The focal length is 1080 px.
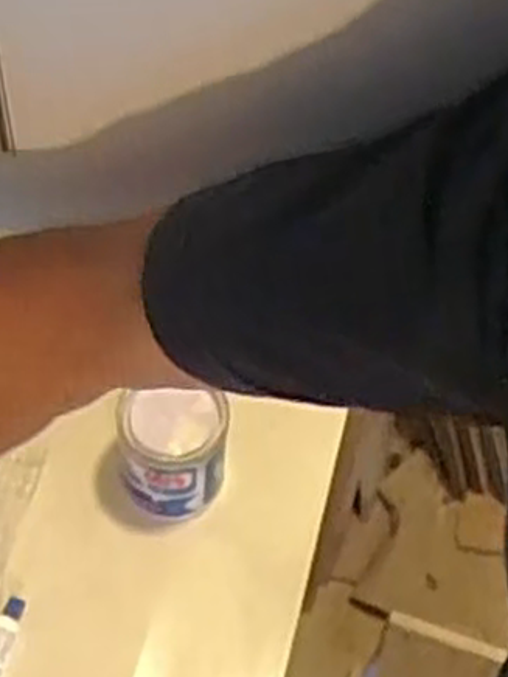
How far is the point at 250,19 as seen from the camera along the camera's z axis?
357 mm

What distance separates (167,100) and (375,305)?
135mm

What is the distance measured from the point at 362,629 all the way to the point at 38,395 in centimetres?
172.7

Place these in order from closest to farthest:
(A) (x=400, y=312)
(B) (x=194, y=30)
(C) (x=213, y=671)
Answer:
(A) (x=400, y=312)
(B) (x=194, y=30)
(C) (x=213, y=671)

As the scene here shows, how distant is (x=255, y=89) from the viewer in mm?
374

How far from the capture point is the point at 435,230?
285mm

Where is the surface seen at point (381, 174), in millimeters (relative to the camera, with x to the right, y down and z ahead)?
(36, -46, 303)

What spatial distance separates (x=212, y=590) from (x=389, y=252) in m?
0.821

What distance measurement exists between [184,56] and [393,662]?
4.238ft

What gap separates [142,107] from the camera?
0.393m

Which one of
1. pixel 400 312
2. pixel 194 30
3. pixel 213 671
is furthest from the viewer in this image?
pixel 213 671

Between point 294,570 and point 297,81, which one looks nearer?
point 297,81

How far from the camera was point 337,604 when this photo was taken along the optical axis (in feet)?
6.625

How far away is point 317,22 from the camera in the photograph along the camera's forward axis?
1.142 feet

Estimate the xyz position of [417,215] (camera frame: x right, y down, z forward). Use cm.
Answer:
(4.3, -3.3, 29.0)

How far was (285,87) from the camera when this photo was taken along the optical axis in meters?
0.368

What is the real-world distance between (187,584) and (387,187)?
81.5 centimetres

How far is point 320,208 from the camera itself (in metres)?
0.313

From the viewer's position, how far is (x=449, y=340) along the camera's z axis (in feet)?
0.925

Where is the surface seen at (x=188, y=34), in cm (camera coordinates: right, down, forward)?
(-2.2, -10.4, 36.5)

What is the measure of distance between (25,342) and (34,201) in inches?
4.56

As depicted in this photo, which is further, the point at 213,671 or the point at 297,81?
the point at 213,671
